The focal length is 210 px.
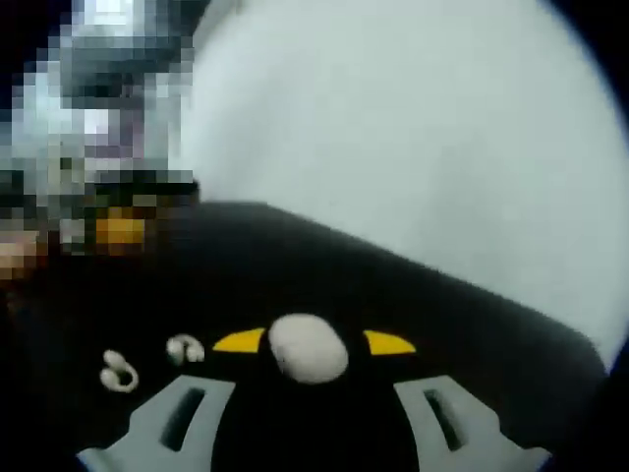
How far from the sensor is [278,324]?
13.9 centimetres

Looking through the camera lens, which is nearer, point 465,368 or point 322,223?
point 465,368

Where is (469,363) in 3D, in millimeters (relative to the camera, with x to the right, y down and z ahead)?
(156, 127, 136)

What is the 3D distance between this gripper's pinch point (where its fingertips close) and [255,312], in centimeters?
9.0

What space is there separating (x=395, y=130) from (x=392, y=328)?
42.8 centimetres

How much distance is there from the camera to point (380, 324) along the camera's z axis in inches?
7.72

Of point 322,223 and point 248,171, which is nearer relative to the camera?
point 322,223

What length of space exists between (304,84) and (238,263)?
598 millimetres

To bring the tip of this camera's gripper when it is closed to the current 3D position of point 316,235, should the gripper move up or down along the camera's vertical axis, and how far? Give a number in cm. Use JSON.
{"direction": "up", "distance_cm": 5.9}

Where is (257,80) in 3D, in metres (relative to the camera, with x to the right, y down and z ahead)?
(-0.238, -0.657, 0.664)

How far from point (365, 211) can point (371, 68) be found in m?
0.403

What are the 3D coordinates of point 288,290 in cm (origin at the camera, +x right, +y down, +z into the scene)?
(-3.0, 6.1, 23.4)

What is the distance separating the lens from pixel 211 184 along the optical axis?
0.990 metres

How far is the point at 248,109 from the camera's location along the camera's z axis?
720mm

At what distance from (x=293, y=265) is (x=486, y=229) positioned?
391 mm

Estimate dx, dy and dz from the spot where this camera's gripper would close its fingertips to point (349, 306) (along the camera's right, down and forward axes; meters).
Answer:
(0.028, 0.022, 0.095)

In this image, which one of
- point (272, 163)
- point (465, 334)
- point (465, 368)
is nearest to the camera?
point (465, 368)

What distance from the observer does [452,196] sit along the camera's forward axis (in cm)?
36.4

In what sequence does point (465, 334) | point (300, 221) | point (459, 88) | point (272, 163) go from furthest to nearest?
point (272, 163) → point (300, 221) → point (459, 88) → point (465, 334)

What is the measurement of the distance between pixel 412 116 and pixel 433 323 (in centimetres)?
42.8

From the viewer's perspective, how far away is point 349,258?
36.8cm

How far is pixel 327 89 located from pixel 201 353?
65.0 cm

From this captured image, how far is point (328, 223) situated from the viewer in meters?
0.576

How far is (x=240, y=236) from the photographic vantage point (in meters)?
0.370

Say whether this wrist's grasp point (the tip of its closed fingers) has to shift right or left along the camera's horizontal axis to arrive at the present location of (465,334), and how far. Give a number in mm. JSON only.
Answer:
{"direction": "right", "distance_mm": 170}

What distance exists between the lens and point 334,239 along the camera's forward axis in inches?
18.14

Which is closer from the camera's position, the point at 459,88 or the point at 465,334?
the point at 465,334
